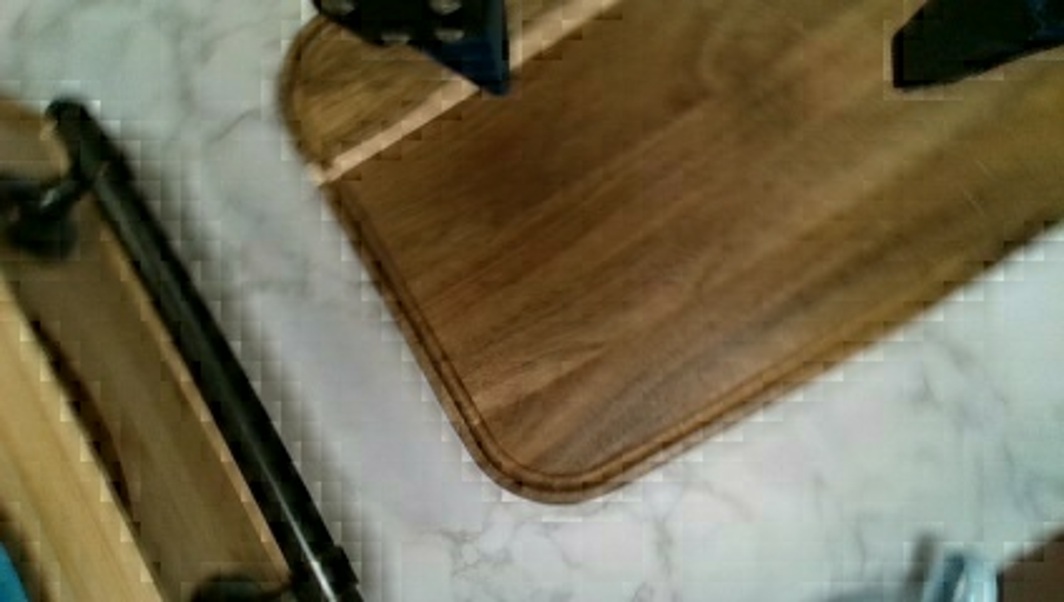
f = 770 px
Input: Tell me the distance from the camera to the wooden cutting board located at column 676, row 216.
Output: Approximately 41.1 centimetres.
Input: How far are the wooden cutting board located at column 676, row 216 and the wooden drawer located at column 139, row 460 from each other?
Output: They're about 28.2 centimetres apart.
